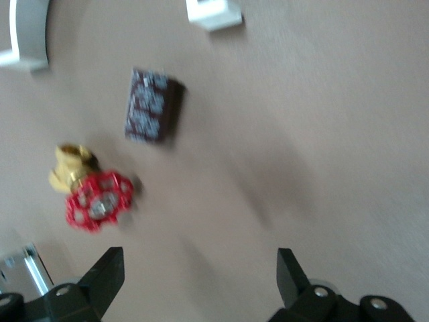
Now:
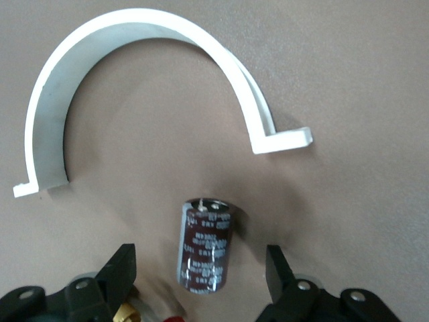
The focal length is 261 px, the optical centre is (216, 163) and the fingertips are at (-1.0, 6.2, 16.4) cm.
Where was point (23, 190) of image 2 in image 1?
[5, 57]
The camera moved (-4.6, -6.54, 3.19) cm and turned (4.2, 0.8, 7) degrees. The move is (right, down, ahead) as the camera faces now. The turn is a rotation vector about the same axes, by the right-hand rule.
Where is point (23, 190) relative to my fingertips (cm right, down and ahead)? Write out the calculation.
Match in image 1: (5, 57)
Lens distortion: small
With the camera's turn undone = (5, 57) rotated by (-4.2, -0.8, -7) degrees = (-6, 104)
Disparity in y = 104 - 190 = -86 px
Pixels from centre = 104 - 163 = -59 px
Depth = (focal length * move down - pixels from centre * move ahead) / disparity = (261 * (-6.54) - (-59) * 3.19) / (-86) = (-1706.94 - (-188.21)) / (-86) = -1518.73 / (-86) = 17.7 cm
Right of the camera: about -13.3 cm
Down from the camera: about 1.8 cm
Offset = (right, down, depth) - fingertips = (-13.3, 1.8, 17.7) - (-1.0, 6.2, 16.4) = (-12.3, -4.4, 1.3) cm
Between the fingers? no
